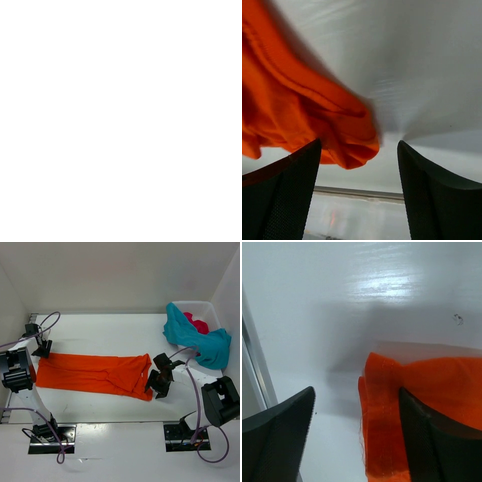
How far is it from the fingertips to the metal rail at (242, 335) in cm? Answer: 13 centimetres in a straight line.
